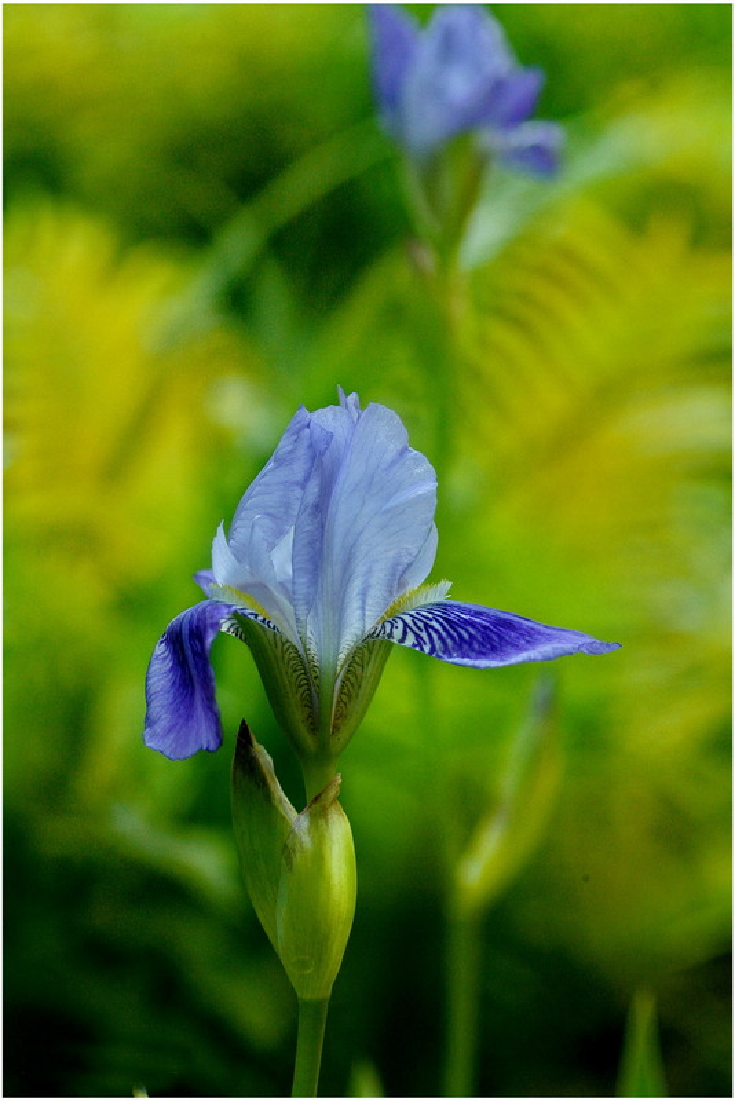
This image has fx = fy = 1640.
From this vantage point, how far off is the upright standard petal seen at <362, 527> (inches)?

~11.7 inches

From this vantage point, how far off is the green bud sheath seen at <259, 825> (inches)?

~11.5 inches

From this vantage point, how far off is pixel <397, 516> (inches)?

~11.7 inches

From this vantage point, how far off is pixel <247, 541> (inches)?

~11.6 inches

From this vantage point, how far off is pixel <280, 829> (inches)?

~11.5 inches

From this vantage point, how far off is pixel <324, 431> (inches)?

~11.6 inches

